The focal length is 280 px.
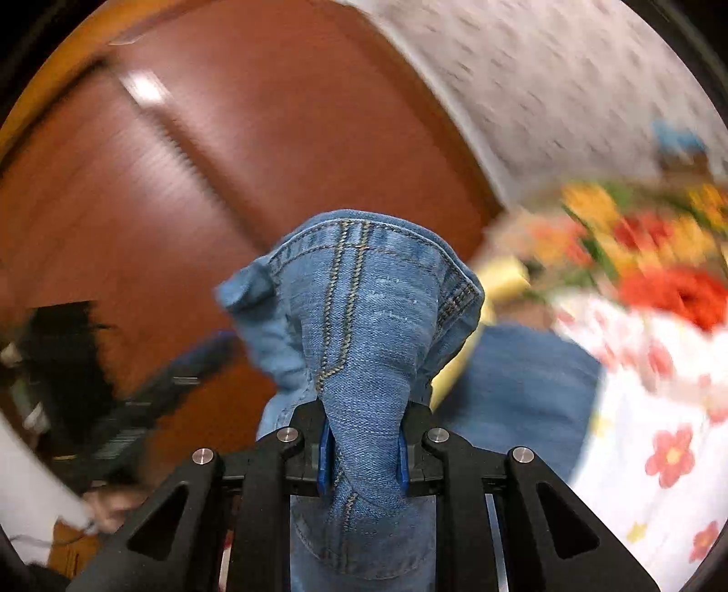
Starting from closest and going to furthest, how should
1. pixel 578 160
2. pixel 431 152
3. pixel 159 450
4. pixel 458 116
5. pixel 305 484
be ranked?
1. pixel 305 484
2. pixel 159 450
3. pixel 431 152
4. pixel 578 160
5. pixel 458 116

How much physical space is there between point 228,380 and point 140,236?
39.0 cm

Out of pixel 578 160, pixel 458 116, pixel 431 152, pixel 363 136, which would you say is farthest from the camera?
pixel 458 116

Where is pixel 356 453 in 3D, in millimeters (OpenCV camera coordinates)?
(-2, 44, 80)

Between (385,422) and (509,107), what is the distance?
6.207 ft

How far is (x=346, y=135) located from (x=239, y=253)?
401mm

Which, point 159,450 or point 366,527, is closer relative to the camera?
point 366,527

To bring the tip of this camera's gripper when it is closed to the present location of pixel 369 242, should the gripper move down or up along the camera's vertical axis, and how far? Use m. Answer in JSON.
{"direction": "up", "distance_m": 0.060}

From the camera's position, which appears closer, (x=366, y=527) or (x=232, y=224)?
(x=366, y=527)

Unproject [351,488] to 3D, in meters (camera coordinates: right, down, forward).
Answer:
(-0.004, 0.057, 0.078)

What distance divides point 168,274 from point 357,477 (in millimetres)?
615

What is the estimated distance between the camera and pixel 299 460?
7.2 cm

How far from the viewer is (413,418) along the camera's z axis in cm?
9.1

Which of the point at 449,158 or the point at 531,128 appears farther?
the point at 531,128

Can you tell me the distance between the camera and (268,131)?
1.741 ft

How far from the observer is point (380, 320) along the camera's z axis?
9.0 centimetres

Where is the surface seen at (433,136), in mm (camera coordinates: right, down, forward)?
(234, -568, 776)

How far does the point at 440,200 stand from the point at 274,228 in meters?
0.52

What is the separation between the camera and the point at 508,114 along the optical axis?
1.24 metres

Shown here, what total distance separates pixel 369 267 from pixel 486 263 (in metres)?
0.81

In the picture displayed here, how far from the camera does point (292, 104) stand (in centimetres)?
54.5

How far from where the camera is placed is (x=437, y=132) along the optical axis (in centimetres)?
78.3

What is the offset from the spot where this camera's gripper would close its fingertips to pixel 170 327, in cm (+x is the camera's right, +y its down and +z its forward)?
(-42.5, 0.0, 39.1)

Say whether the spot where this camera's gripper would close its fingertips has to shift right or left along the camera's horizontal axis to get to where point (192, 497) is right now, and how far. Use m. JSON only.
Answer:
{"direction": "left", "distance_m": 0.044}

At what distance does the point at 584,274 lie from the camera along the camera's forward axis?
0.53 m

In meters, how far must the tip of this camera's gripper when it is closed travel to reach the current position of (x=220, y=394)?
0.58

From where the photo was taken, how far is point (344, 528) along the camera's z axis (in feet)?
0.25
